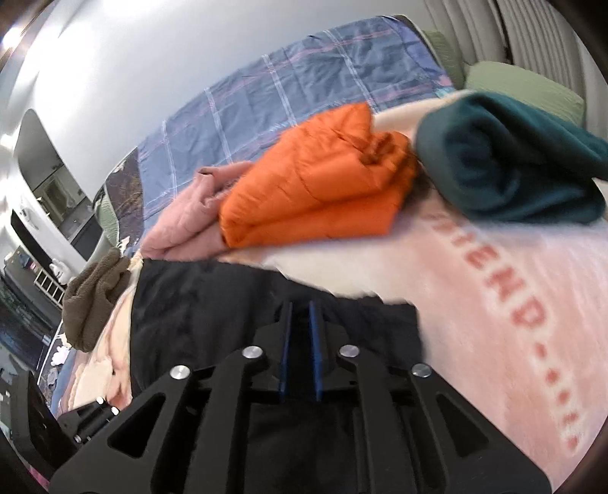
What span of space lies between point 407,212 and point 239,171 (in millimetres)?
334

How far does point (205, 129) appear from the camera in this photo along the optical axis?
897 millimetres

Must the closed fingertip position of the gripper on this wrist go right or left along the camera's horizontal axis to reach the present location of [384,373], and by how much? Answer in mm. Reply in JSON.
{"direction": "right", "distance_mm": 26}

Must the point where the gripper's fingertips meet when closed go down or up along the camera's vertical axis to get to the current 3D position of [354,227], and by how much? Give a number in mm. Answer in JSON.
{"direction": "up", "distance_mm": 57}

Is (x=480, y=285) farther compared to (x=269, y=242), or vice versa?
(x=269, y=242)

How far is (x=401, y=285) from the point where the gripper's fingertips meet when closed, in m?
0.09

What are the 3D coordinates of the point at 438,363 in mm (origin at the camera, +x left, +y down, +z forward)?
(-89, 76, 120)

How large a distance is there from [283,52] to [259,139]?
433mm

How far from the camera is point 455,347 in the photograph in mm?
120

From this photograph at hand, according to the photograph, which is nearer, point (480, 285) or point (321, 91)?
point (480, 285)

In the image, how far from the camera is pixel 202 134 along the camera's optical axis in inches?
35.58

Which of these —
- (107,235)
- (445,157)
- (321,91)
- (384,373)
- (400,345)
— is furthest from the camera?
(107,235)

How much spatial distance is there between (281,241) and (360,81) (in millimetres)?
808

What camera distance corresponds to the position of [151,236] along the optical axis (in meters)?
0.36

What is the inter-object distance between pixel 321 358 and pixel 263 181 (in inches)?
8.86

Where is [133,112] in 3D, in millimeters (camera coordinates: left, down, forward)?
(996, -796, 927)

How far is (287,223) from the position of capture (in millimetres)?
264

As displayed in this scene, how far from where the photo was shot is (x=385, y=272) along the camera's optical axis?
0.19 metres

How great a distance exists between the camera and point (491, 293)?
0.13 meters

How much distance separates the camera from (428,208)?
0.786 ft

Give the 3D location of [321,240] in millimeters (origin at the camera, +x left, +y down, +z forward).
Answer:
(-22, -8, 261)

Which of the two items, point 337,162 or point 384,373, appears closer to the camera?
point 384,373

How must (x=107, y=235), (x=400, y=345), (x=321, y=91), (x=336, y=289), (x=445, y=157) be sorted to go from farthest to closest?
(x=107, y=235) > (x=321, y=91) > (x=336, y=289) > (x=445, y=157) > (x=400, y=345)

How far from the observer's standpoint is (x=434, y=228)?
20.5 cm

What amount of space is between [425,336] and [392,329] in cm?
3.3

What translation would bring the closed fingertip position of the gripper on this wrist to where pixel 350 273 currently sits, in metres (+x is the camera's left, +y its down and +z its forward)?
(-0.043, -0.012, 0.082)

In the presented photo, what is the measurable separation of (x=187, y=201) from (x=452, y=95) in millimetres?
652
